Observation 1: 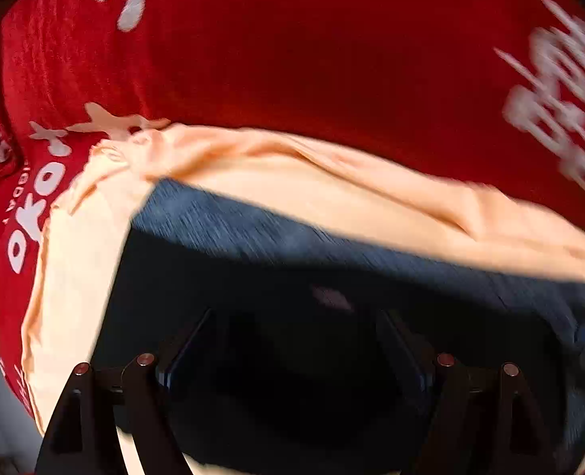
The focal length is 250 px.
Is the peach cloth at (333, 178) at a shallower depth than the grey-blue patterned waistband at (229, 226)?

no

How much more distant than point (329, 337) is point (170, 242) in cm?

3.1 cm

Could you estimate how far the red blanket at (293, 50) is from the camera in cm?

14.0 cm

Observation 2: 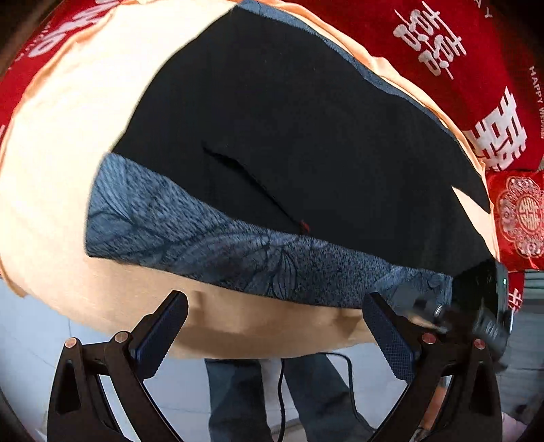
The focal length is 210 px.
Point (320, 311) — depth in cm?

18.4 cm

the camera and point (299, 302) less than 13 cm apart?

no

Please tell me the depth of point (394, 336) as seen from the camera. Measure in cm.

6.9 cm

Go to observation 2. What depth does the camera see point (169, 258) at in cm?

13.1 cm

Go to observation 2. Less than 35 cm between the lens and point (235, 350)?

yes

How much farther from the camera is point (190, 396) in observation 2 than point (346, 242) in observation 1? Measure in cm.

39.0 cm

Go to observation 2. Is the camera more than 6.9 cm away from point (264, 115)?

yes

